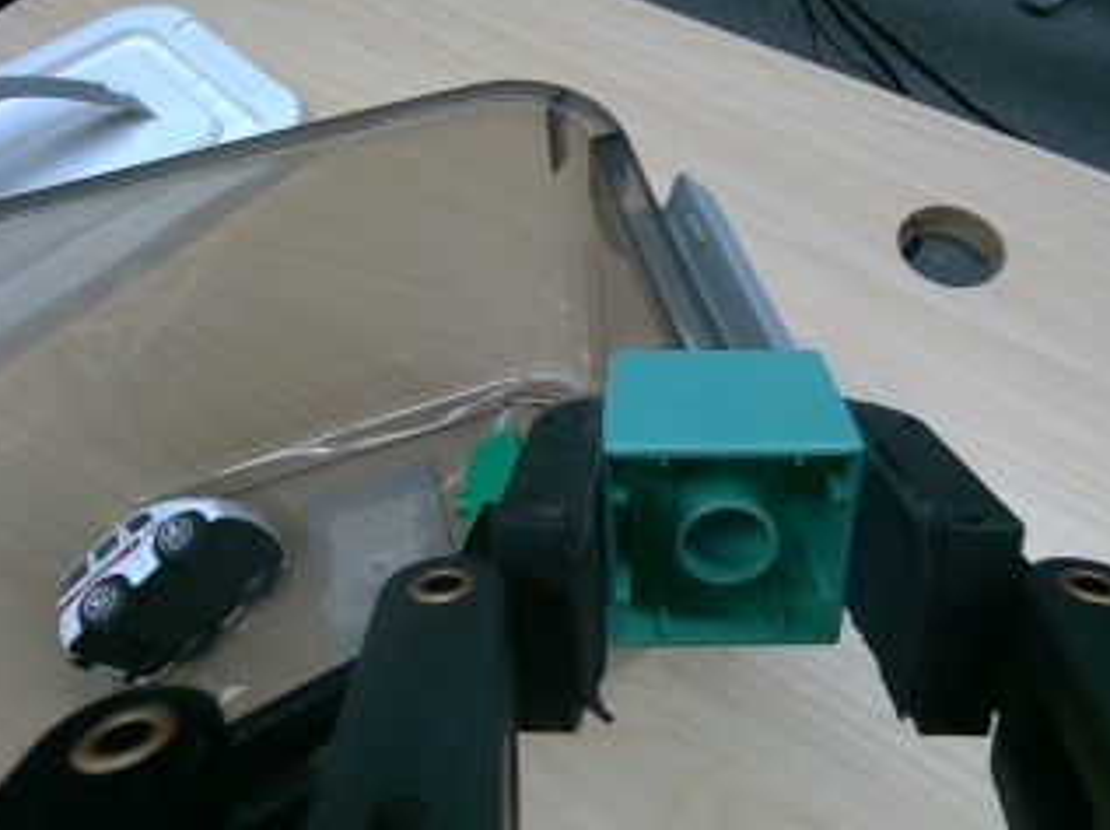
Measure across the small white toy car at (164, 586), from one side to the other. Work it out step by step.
True size ≈ 4.9 cm
Edges: (111, 533), (215, 637)
Size in the image = √((215 − 111)² + (637 − 533)²) = 147 px
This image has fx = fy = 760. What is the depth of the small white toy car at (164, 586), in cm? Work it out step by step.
Depth = focal length × true size ÷ size in the image = 760 × 4.9 ÷ 147 = 25.3 cm
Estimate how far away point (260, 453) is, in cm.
30.9
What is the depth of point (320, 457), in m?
0.308
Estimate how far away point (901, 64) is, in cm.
134.3
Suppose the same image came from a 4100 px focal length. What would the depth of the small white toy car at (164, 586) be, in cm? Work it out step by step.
Depth = focal length × true size ÷ size in the image = 4100 × 4.9 ÷ 147 = 136.7 cm
